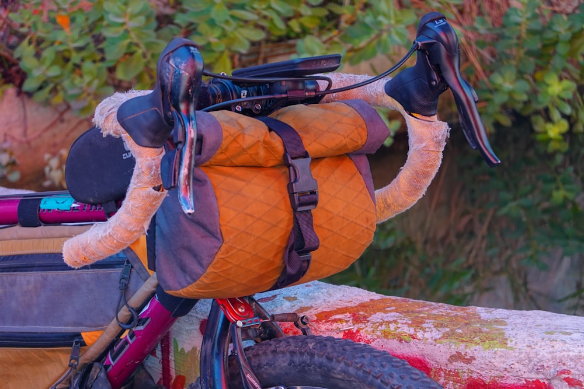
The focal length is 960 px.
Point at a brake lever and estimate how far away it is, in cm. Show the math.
Pixel: (185, 117)
Edge pixels: (185, 45), (186, 214)
Size in the image = √((186 − 185)² + (214 − 45)²) = 169 px
Real size ≈ 16.6 cm
Distance = focal length × real size / size in the image = 960 × 16.6 / 169 = 94.3 cm
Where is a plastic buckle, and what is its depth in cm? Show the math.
Pixel: (301, 183)
Edge pixels: (296, 158), (306, 210)
Size in the image = √((306 − 296)² + (210 − 158)²) = 53 px
Real size ≈ 5.8 cm
Distance = focal length × real size / size in the image = 960 × 5.8 / 53 = 105.1 cm
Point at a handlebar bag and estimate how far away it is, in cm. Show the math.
Pixel: (264, 203)
Edge pixels: (157, 273), (385, 124)
Size in the image = √((385 − 157)² + (273 − 124)²) = 272 px
Real size ≈ 29.9 cm
Distance = focal length × real size / size in the image = 960 × 29.9 / 272 = 105.5 cm
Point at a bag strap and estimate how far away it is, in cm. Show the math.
Pixel: (297, 202)
Edge pixels: (289, 125), (301, 277)
Size in the image = √((301 − 289)² + (277 − 125)²) = 152 px
Real size ≈ 16.7 cm
Distance = focal length × real size / size in the image = 960 × 16.7 / 152 = 105.5 cm
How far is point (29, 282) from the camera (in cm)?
132.7
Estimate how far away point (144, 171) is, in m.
1.026
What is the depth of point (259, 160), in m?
1.034
